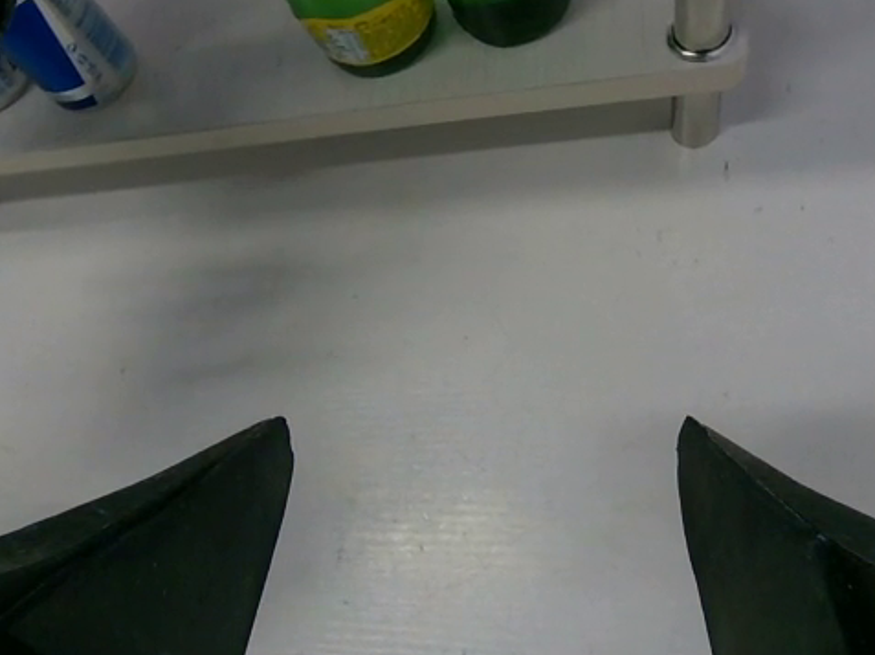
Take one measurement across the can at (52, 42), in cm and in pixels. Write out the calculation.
Real size ≈ 4.8 cm
Opposite edges: (24, 69), (96, 4)
Size in pixels = √((96 - 24)² + (69 - 4)²) = 97 px
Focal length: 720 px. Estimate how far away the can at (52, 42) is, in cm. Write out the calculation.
Depth = focal length × real size / size in pixels = 720 × 4.8 / 97 = 35.6 cm
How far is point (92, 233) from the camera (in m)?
0.439
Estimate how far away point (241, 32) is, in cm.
38.7
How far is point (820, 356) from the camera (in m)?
0.325
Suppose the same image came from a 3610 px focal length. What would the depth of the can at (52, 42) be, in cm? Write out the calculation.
Depth = focal length × real size / size in pixels = 3610 × 4.8 / 97 = 178.6 cm
